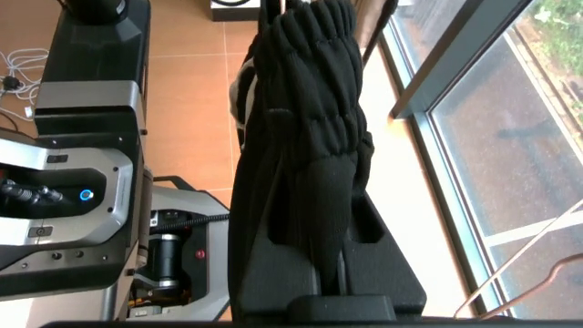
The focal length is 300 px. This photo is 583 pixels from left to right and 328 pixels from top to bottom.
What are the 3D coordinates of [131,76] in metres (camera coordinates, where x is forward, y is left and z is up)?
(0.484, 0.260, 0.140)

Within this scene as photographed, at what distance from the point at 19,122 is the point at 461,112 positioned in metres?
2.050

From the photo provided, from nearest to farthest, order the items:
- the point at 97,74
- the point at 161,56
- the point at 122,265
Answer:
the point at 122,265 < the point at 97,74 < the point at 161,56

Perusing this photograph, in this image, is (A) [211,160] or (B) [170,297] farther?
(A) [211,160]

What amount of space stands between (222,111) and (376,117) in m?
0.798

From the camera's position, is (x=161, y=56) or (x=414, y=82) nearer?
(x=414, y=82)

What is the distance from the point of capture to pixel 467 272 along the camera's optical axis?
120.4 cm

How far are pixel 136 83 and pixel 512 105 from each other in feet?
3.940

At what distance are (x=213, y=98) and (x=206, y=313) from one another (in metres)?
1.009

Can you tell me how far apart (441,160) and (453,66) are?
0.432 metres

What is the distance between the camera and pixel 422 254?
4.100 feet

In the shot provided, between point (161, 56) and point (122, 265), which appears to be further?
point (161, 56)

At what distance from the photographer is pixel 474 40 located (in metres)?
1.096

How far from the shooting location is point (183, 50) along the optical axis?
1634mm

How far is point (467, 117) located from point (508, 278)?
668mm

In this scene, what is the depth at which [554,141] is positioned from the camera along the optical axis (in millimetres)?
916

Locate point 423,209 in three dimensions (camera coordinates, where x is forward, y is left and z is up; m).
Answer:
(1.341, -0.614, -0.217)

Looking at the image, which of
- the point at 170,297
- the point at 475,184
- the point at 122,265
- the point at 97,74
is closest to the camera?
the point at 122,265

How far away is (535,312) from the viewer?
3.379ft

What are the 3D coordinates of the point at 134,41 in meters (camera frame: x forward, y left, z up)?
(0.513, 0.271, 0.211)

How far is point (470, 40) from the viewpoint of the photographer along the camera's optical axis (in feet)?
3.585

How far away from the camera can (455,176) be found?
136.0 centimetres

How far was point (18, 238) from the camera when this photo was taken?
36.7cm
